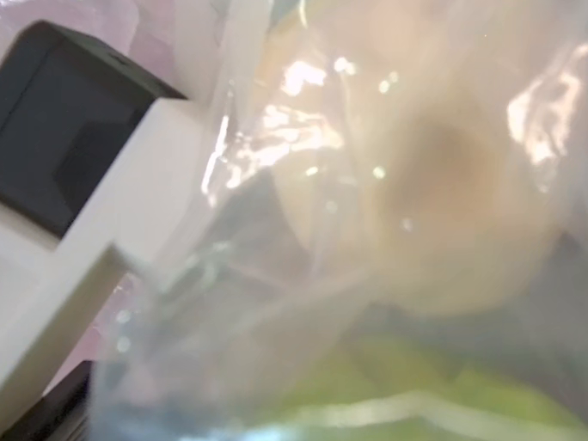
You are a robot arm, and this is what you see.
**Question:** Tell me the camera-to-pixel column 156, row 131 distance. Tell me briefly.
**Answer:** In camera coordinates, pixel column 156, row 131 has a depth of 4.4 in.

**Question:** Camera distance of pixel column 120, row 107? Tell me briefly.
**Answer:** In this image, the depth of pixel column 120, row 107 is roughly 4.4 in.

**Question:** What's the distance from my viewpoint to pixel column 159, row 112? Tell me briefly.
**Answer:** Pixel column 159, row 112 appears at a camera distance of 4.4 in.

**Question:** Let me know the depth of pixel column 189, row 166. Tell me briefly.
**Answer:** Pixel column 189, row 166 sits 4.4 in from the camera.

